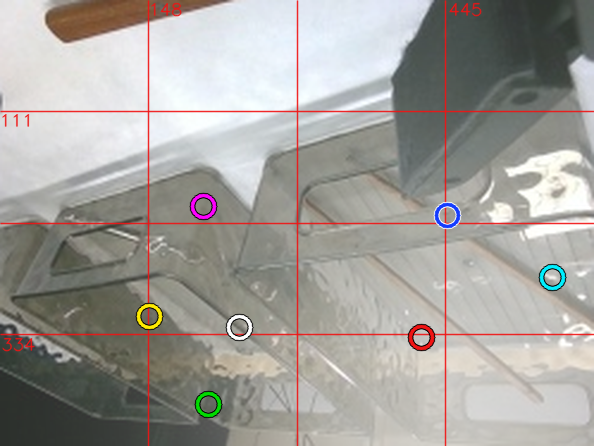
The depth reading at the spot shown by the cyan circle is 341 millimeters.
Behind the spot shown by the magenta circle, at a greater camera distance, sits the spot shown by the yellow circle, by 159 millimeters.
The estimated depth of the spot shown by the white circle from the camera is 297 millimeters.
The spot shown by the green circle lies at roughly 512 millimeters from the camera.
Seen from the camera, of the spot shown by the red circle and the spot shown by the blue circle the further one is the spot shown by the red circle.
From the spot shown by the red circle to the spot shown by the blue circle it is 258 millimeters.
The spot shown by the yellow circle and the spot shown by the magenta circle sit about 199 millimeters from each other.
